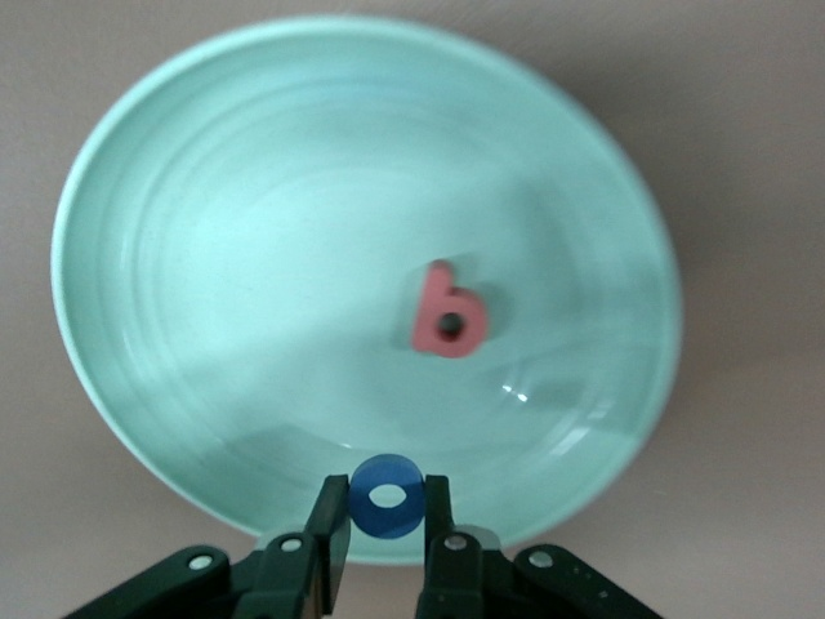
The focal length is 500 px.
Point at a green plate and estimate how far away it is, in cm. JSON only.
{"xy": [168, 258], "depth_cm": 17.0}
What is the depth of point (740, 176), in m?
0.153
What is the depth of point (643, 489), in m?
0.214
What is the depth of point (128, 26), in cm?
14.4
